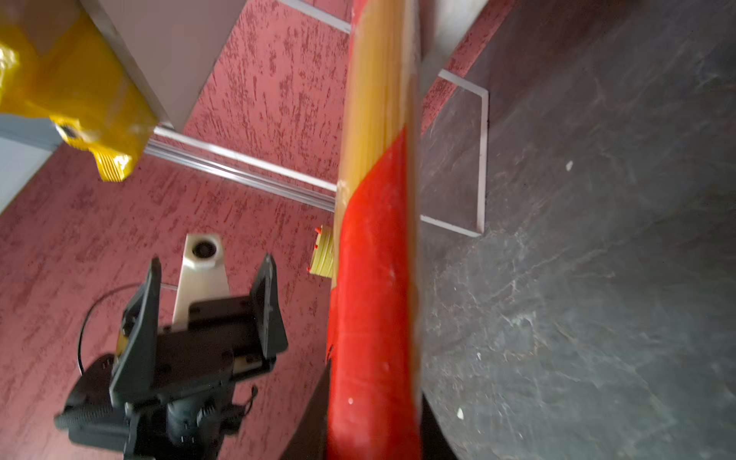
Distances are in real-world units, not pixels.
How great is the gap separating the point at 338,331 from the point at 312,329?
30.37 inches

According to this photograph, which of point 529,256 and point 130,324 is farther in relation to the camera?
point 529,256

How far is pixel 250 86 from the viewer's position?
57.4 cm

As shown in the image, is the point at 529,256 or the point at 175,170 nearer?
the point at 529,256

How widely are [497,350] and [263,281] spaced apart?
217 mm

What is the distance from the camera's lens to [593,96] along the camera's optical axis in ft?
0.70

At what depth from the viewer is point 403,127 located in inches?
3.02

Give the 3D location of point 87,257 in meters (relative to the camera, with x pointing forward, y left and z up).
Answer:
(0.675, 0.721, -0.083)

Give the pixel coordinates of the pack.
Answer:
(378, 279)

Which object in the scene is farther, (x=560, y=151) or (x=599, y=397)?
(x=560, y=151)

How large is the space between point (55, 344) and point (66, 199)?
356mm

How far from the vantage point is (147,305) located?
158 millimetres

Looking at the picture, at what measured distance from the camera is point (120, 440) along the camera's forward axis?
0.24m

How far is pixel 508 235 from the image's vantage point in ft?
0.86

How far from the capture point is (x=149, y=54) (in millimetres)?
174

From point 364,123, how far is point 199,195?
904 mm

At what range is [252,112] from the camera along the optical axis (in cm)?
63.9

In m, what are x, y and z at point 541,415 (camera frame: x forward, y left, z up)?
(0.187, -0.128, -0.130)
